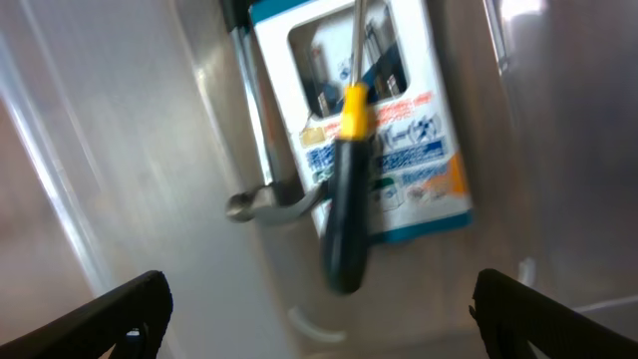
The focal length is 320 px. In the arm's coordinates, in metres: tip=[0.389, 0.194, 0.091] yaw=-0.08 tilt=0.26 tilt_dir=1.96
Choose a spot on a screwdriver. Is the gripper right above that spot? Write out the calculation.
Screwdriver: pixel (344, 244)
Going straight down, the gripper lands at: (331, 228)
Error right in the image ~ 0.007 m
Error up in the image ~ -0.008 m
Image right, in the arm's axes = (cos(yaw), sin(yaw)) = (cos(-0.08), sin(-0.08)) = (0.997, -0.080)
Image up, in the arm's axes = (-sin(yaw), cos(yaw)) = (0.080, 0.997)
Move = error right * image right + error up * image up = 0.007 * (0.997, -0.080) + (-0.008) * (0.080, 0.997) = (0.006, -0.009) m
Goal = tip + move = (0.389, 0.194) + (0.006, -0.009) = (0.395, 0.185) m
Length of the move = sqrt(0.006**2 + (-0.009)**2) = 0.011 m
Lined up (within 0.02 m)? 0.011 < 0.02, so yes
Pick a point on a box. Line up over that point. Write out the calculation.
Box: pixel (420, 193)
Going straight down, the gripper lands at: (331, 228)
Error right in the image ~ 0.041 m
Error up in the image ~ 0.015 m
Image right, in the arm's axes = (cos(yaw), sin(yaw)) = (cos(-0.08), sin(-0.08)) = (0.997, -0.080)
Image up, in the arm's axes = (-sin(yaw), cos(yaw)) = (0.080, 0.997)
Move = error right * image right + error up * image up = 0.041 * (0.997, -0.080) + 0.015 * (0.080, 0.997) = (0.042, 0.012) m
Goal = tip + move = (0.389, 0.194) + (0.042, 0.012) = (0.431, 0.206) m
Length of the move = sqrt(0.042**2 + 0.012**2) = 0.044 m
Lined up already (within 0.02 m)? 0.044 >= 0.02, so no
